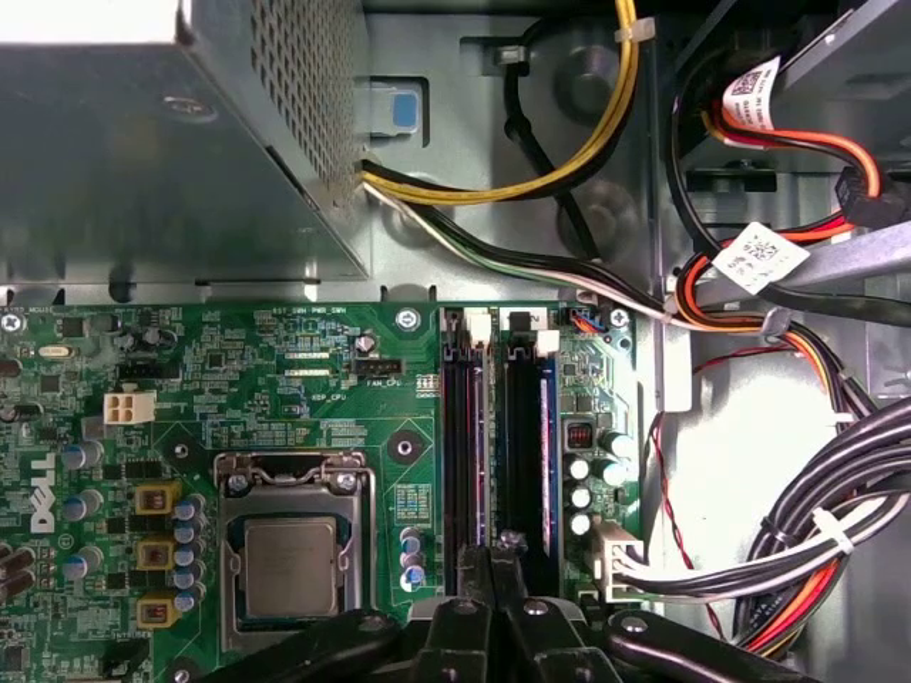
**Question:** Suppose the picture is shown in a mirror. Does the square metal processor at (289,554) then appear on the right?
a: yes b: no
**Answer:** a

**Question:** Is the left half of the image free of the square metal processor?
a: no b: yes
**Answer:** a

